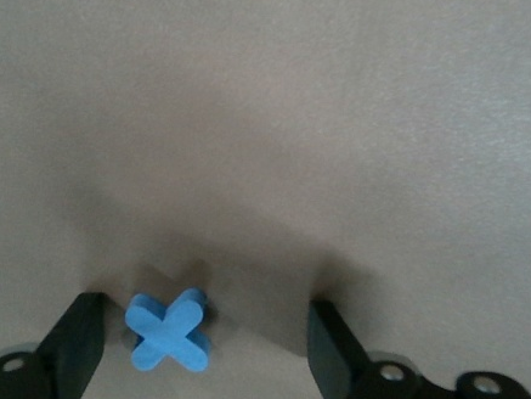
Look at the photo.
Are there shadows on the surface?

Yes, there are soft dark shadows on the surface.

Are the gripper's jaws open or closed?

The gripper's jaws are open.

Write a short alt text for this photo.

A small blue X-shaped piece lies on a plain greyish-beige surface between two black gripper fingers.

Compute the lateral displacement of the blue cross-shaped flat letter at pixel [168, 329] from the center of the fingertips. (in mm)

About 10 mm left, I think.

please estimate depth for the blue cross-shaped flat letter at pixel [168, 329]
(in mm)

Approximately 141 mm.

